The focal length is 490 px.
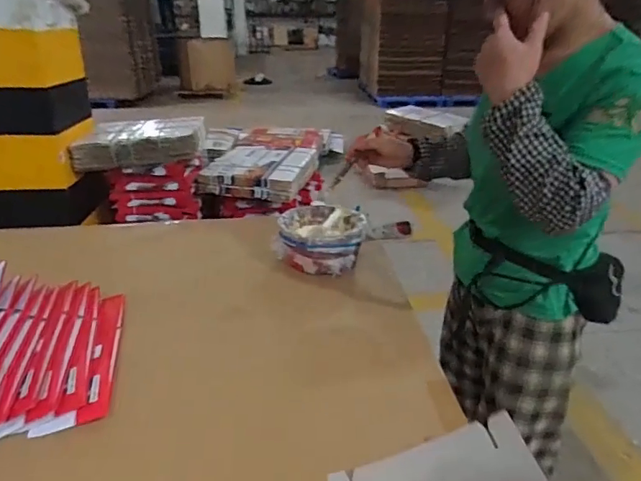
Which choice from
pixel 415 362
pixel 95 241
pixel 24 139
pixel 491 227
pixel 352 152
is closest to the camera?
pixel 415 362

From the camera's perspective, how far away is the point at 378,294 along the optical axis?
0.934 metres

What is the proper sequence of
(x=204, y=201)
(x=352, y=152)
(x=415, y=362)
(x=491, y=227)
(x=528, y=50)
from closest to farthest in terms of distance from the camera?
(x=528, y=50)
(x=415, y=362)
(x=491, y=227)
(x=352, y=152)
(x=204, y=201)

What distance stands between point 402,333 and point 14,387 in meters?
0.589

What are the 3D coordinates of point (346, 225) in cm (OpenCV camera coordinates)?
(6.0, -3.6, 112.2)

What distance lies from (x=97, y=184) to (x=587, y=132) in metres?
1.836

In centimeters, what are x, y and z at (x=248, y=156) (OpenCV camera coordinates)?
(-32.8, -38.2, 220.8)

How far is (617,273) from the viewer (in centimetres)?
86.9

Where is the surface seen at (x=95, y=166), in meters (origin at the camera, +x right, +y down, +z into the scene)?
(-0.908, -0.297, 1.955)

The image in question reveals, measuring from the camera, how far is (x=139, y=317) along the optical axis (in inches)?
36.25

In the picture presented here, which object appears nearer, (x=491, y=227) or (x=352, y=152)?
(x=491, y=227)

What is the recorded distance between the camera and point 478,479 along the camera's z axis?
514 millimetres

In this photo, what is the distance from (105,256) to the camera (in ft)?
3.675

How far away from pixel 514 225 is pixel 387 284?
0.887ft

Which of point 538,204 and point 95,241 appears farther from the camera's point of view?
point 95,241

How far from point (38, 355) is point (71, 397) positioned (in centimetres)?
10.3

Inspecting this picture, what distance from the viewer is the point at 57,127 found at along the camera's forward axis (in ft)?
6.155

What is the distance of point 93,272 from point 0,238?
36.7 cm

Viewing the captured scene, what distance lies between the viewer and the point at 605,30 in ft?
2.399

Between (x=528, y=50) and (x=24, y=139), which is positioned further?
(x=24, y=139)

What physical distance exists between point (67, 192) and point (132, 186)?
0.247 m

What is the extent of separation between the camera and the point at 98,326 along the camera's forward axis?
2.823ft

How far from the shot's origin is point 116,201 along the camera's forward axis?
202.1 cm
